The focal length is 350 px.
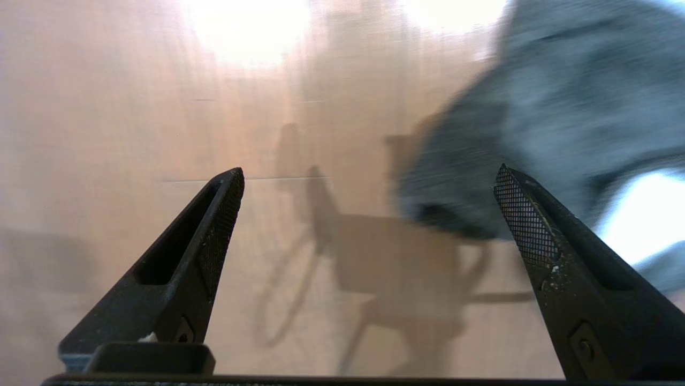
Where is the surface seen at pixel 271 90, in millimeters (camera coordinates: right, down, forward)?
(-40, -57, 199)

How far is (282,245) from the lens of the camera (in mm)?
228

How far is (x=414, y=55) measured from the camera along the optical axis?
0.567ft

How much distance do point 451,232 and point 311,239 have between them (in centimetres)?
8.6

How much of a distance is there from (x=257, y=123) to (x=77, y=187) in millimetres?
171

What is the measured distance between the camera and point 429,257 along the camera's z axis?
0.201 metres

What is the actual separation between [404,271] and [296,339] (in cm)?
10.1

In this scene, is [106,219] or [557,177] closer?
[557,177]

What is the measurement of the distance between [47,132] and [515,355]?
0.363 meters

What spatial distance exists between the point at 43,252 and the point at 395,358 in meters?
0.316

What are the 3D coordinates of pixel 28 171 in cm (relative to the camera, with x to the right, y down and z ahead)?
(-25.4, -1.3, 27.8)

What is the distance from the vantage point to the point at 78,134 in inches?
9.91

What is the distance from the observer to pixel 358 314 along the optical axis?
0.743ft

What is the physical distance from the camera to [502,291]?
194 millimetres

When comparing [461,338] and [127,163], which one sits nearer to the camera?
[461,338]

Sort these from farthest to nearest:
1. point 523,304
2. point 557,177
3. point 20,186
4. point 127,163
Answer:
1. point 20,186
2. point 127,163
3. point 523,304
4. point 557,177

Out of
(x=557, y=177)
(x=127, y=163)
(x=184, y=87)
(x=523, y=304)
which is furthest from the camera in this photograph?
(x=127, y=163)

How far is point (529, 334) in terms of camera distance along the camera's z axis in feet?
0.648

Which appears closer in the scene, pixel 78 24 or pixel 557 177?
pixel 557 177

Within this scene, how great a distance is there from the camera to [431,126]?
0.591ft

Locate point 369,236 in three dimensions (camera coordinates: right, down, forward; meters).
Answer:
(0.018, 0.029, 0.208)

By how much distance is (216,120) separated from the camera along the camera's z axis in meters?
0.215

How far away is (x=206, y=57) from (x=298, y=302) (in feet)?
0.549
